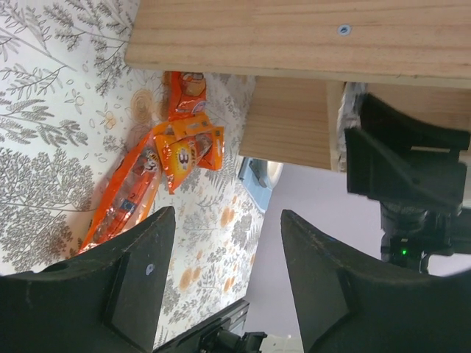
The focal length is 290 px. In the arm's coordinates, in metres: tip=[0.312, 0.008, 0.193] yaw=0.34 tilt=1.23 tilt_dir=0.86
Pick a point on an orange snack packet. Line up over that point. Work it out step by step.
Orange snack packet: pixel (187, 84)
Going straight down, the gripper lands at: (8, 168)
Error right in the picture ≈ 0.213 m
Error up in the picture ≈ 0.045 m
Picture right, in the arm's axes = (cos(yaw), sin(yaw)) = (cos(0.34), sin(0.34)) = (0.943, 0.333)
Picture up, in the arm's axes = (-sin(yaw), cos(yaw)) = (-0.333, 0.943)
Move = error right × picture right + error up × picture up = 0.213 × (0.943, 0.333) + 0.045 × (-0.333, 0.943) = (0.186, 0.113) m
Target = tip + move = (0.312, 0.008) + (0.186, 0.113) = (0.498, 0.121) m
Length of the move = √(0.186² + 0.113²) = 0.218 m
Lined up to begin with (within 0.02 m)? 0.218 ≥ 0.02, so no
